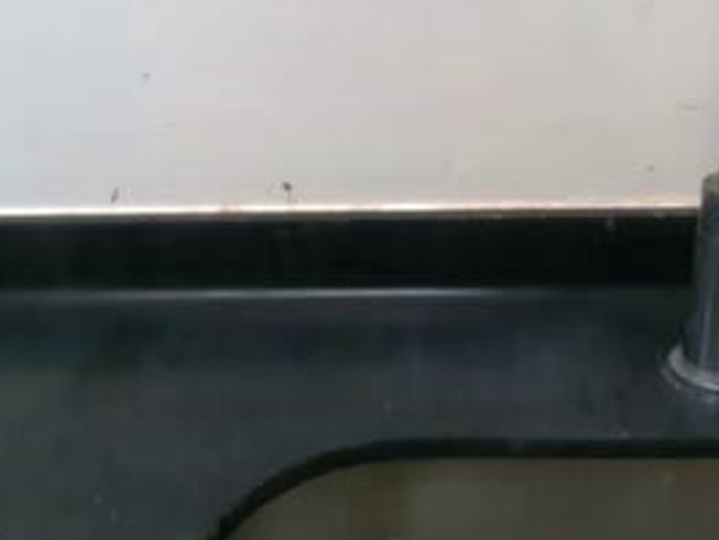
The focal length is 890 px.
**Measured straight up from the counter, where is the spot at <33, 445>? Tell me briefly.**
The spot at <33, 445> is 0.0 centimeters above the counter.

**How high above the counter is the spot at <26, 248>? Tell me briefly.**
The spot at <26, 248> is 2.9 centimeters above the counter.

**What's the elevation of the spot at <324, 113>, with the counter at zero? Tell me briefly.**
The spot at <324, 113> is 10.6 centimeters above the counter.

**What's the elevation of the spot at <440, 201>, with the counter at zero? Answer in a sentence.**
Measured up from the counter, the spot at <440, 201> is at 5.1 centimeters.

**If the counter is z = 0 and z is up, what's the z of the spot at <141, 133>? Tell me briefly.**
The spot at <141, 133> is 9.6 centimeters above the counter.

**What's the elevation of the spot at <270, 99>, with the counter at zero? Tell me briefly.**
The spot at <270, 99> is 11.5 centimeters above the counter.

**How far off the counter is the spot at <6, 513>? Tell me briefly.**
The spot at <6, 513> is 0.0 centimeters above the counter.

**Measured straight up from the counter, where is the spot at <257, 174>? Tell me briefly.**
The spot at <257, 174> is 6.9 centimeters above the counter.

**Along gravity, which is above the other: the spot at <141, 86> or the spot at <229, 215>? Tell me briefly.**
The one that's higher is the spot at <141, 86>.

